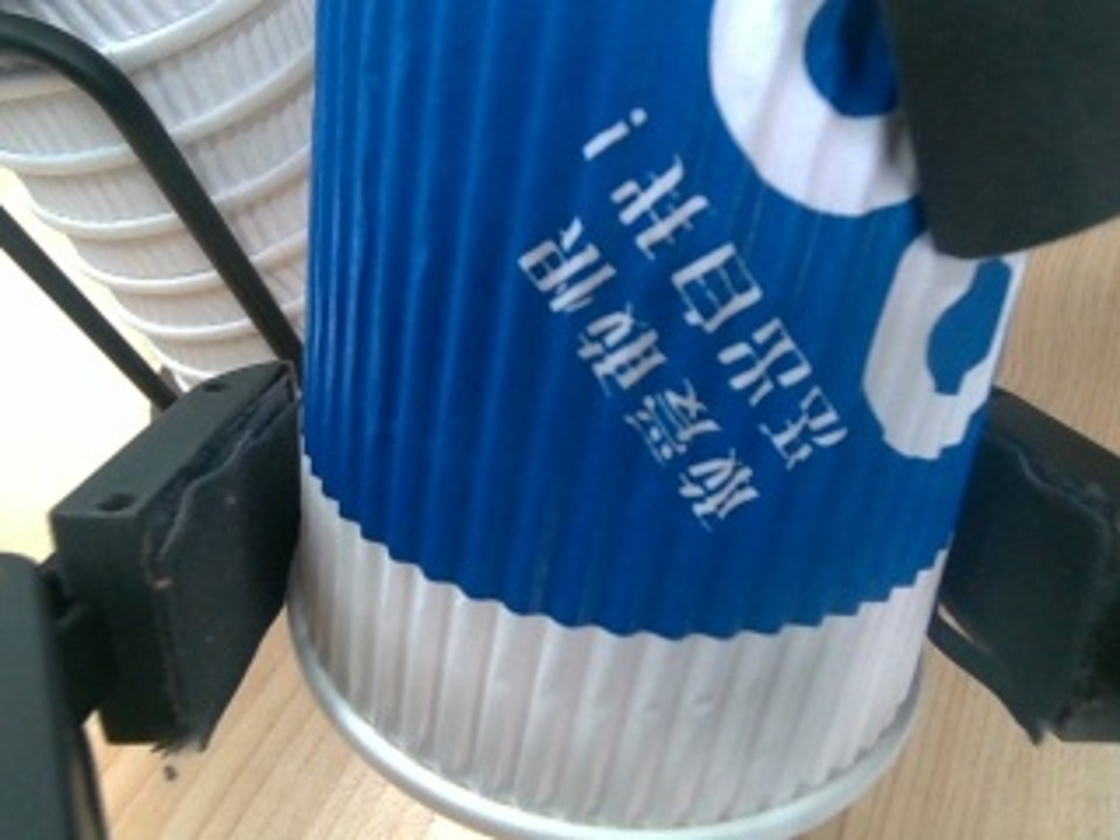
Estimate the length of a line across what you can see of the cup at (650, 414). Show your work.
Real size ~ 6.2 cm
Opposite edges: (304, 398), (979, 431)
Size in pixels = sqrt((979 - 304)**2 + (431 - 398)**2) = 676 px
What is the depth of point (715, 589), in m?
0.061
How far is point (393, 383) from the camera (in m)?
0.064
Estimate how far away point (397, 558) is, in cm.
6.8
